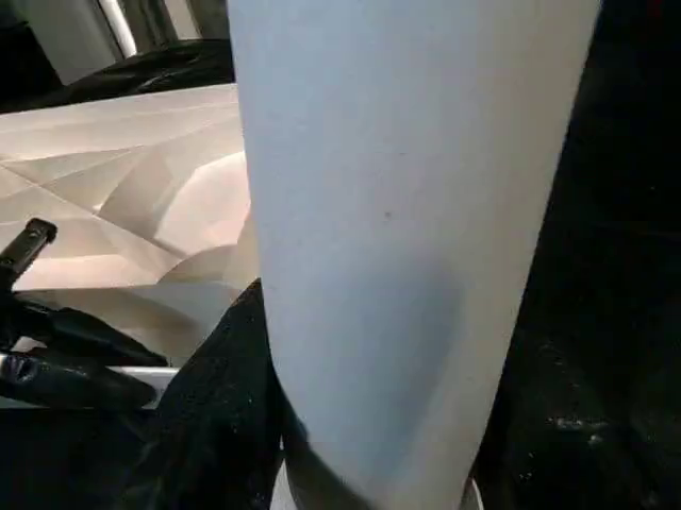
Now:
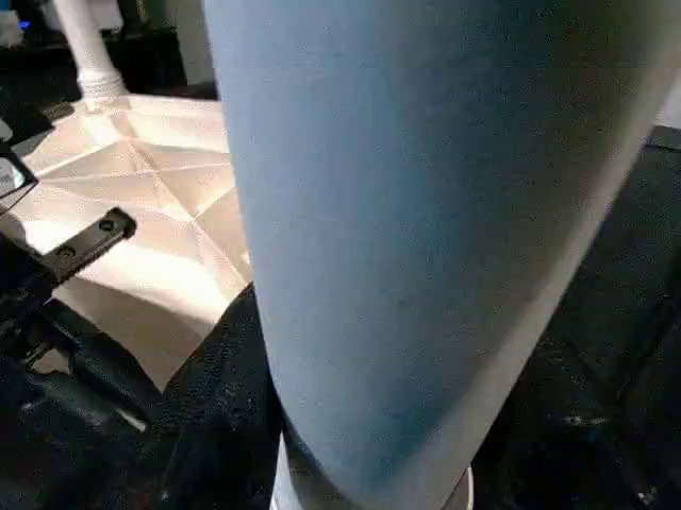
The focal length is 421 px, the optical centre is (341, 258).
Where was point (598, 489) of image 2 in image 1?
on the gripper
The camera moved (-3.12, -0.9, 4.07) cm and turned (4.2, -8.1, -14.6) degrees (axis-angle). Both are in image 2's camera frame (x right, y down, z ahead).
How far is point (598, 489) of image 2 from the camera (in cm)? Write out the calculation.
Match in image 1: it moves with the camera, so can't triangulate
Depth by eye ~ 5.9 cm
